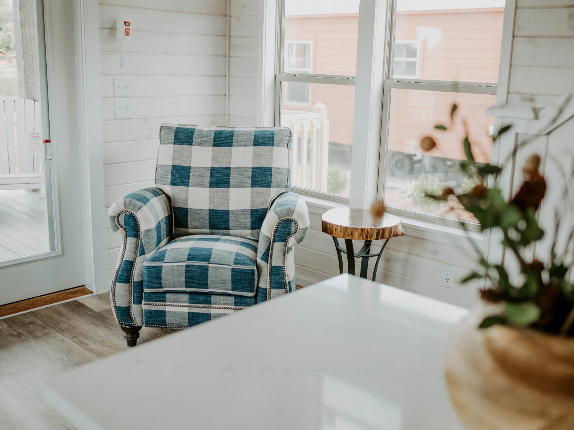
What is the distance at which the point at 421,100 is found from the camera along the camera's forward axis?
3003mm

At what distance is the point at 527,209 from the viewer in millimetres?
711

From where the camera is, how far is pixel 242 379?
1.03 m

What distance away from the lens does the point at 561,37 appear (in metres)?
2.32

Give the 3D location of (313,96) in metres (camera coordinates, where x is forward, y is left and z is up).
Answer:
(3.57, -0.17, 0.74)

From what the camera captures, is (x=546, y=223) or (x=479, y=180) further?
(x=546, y=223)

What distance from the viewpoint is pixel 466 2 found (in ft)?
9.05

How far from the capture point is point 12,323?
299 cm

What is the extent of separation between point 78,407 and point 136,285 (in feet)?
5.64

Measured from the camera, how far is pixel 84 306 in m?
3.25

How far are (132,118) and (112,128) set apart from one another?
0.16 m

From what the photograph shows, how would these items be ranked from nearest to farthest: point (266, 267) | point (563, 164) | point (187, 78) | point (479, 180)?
point (479, 180) → point (563, 164) → point (266, 267) → point (187, 78)

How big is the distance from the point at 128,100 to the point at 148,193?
89 cm

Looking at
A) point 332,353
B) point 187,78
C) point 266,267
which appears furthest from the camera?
point 187,78

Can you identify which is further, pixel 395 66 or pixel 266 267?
pixel 395 66

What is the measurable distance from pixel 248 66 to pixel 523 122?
2.03 m

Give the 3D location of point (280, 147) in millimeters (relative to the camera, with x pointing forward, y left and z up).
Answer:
(2995, 32, 357)

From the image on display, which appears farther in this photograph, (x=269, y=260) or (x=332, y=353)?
(x=269, y=260)

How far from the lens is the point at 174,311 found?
101 inches

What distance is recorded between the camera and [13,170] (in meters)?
3.12

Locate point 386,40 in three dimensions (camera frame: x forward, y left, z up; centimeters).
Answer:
(309, -54, 95)

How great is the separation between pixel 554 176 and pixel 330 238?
1.49 m

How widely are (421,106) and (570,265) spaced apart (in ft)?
7.65
